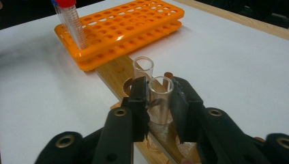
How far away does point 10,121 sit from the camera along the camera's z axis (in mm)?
203

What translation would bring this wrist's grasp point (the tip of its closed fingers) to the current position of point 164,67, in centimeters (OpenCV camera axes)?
(2.8, -3.5, 15.2)

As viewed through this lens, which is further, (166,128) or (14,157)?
(14,157)

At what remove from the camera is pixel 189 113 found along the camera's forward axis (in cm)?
7.2

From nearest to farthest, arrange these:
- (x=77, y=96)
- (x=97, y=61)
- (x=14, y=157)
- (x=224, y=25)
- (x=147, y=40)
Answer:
1. (x=14, y=157)
2. (x=77, y=96)
3. (x=97, y=61)
4. (x=147, y=40)
5. (x=224, y=25)

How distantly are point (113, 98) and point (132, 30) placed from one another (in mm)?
126

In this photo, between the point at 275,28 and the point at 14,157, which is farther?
the point at 275,28

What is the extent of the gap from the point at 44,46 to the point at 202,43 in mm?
345

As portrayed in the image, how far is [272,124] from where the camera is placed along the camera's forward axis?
0.609 feet

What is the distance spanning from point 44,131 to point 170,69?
208mm

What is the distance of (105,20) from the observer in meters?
0.296

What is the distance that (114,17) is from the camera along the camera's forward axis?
0.313 meters

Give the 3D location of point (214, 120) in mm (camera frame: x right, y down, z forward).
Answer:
(31, 17, 65)

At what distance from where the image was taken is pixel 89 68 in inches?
9.66

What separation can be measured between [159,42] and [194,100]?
262mm

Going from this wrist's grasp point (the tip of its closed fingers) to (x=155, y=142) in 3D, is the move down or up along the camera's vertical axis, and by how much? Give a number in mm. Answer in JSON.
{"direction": "down", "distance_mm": 27}

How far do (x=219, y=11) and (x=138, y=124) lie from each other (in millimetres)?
505

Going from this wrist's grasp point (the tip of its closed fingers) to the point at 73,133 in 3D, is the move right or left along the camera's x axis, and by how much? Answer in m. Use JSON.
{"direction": "left", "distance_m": 0.038}

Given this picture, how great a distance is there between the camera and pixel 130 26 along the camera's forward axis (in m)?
0.276

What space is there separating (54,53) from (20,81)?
8.4 cm

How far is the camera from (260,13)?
142.9 cm

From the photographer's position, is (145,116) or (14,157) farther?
(14,157)

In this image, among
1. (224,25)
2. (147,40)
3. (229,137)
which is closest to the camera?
(229,137)

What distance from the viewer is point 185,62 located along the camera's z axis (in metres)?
0.272

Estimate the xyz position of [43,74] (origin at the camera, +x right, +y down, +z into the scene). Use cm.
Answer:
(-18.2, -1.5, 26.5)

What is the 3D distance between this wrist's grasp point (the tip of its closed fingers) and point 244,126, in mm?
147

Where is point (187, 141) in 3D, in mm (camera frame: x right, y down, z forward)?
(22, 31, 76)
